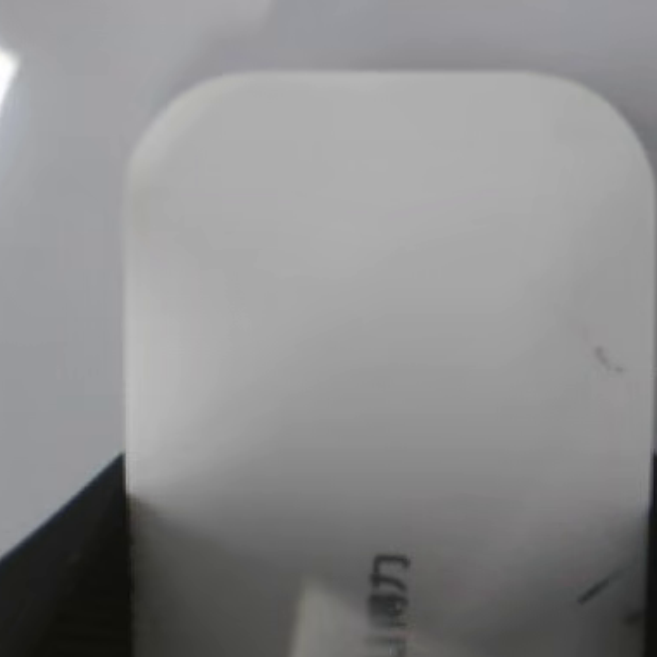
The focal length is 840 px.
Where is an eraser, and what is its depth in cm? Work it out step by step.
Position in the image: (388, 387)
Opposite edges: (126, 419), (654, 419)
Span in the image = 654 − 126 = 528 px
True span ≈ 6.1 cm
Distance = focal length × true span ÷ span in the image = 840 × 6.1 ÷ 528 = 9.7 cm
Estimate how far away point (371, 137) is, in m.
0.097
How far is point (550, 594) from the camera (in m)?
0.099
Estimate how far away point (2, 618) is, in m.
0.077
